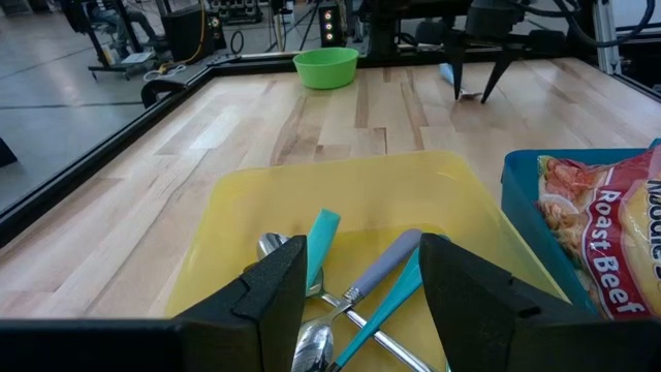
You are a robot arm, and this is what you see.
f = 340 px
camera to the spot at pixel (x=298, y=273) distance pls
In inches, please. 3.6 in, roughly.
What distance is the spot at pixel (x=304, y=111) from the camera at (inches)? It's 20.9 in away.
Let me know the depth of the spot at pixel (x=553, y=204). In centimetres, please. Roughly 20.3 cm from the viewpoint.
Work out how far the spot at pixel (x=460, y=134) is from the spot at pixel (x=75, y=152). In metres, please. About 3.039 m apart.
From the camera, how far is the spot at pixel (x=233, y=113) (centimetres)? It's about 54.8 cm away.
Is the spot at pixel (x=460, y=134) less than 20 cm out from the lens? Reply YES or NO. NO
